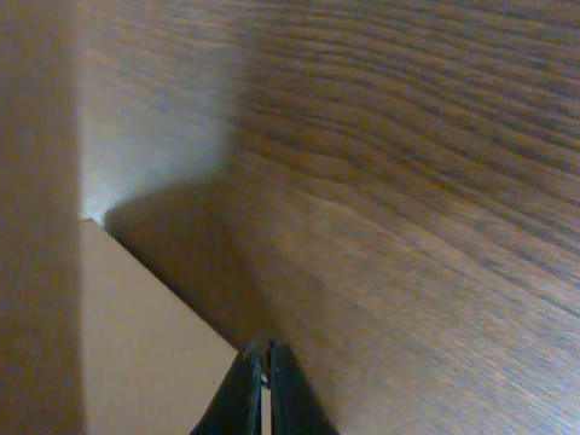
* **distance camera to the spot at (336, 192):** 0.14 metres
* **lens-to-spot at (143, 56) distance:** 0.19 metres
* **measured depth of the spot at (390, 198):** 0.12 metres
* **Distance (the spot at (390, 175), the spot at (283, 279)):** 0.06 metres
